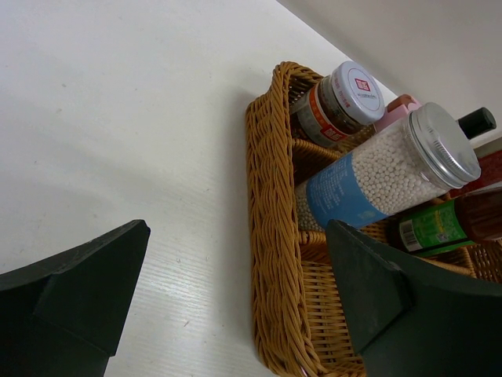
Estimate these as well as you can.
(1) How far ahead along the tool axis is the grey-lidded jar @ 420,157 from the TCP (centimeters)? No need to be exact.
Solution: 5 cm
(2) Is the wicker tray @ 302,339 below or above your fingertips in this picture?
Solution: below
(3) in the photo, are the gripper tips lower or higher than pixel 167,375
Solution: higher
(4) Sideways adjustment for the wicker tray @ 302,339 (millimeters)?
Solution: 40 mm to the right
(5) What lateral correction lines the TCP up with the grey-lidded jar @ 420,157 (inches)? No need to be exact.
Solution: 4 in to the right
